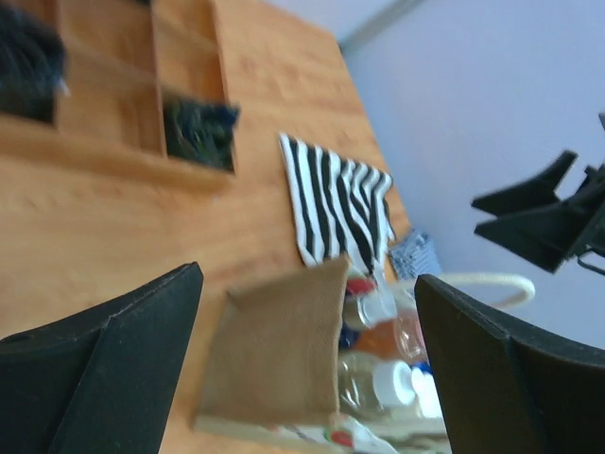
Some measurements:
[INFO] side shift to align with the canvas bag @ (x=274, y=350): Left by 3 centimetres
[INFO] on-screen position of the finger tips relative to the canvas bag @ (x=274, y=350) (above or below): Above
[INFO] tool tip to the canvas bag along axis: 4 centimetres
